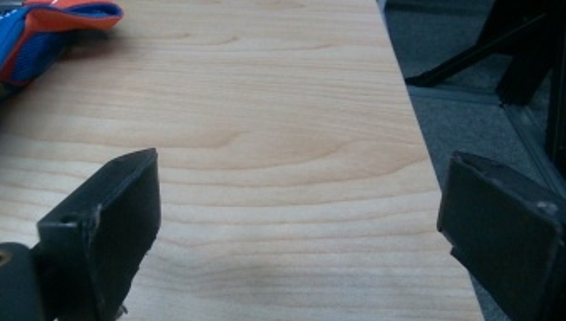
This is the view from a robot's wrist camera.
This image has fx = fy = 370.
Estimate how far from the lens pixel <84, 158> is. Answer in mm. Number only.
161
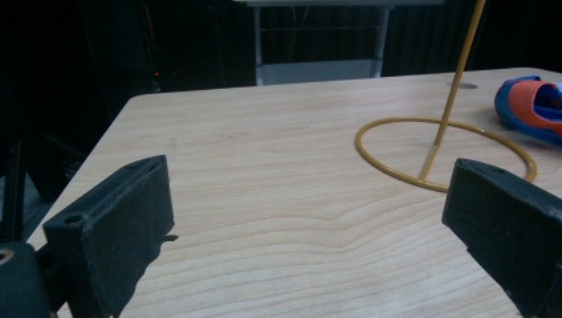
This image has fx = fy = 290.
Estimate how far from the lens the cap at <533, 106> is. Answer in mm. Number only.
295
